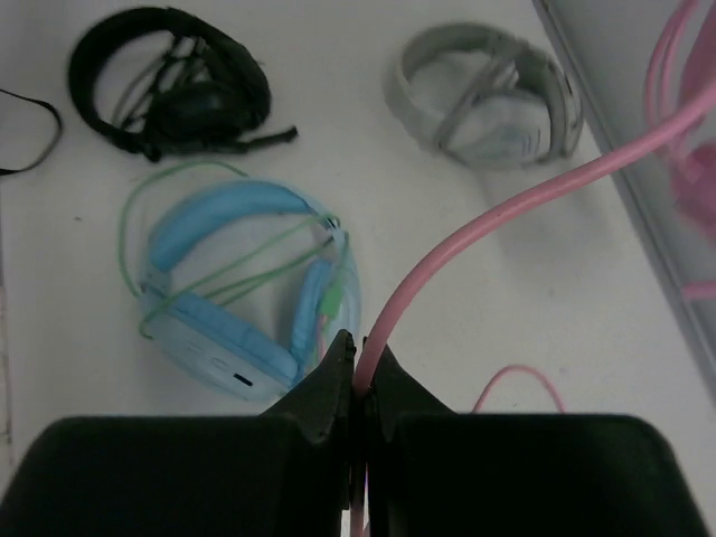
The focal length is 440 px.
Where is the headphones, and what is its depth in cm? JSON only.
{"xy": [473, 92], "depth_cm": 46.8}
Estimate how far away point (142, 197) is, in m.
0.427
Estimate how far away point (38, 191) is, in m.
0.406
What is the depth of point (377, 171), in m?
0.504
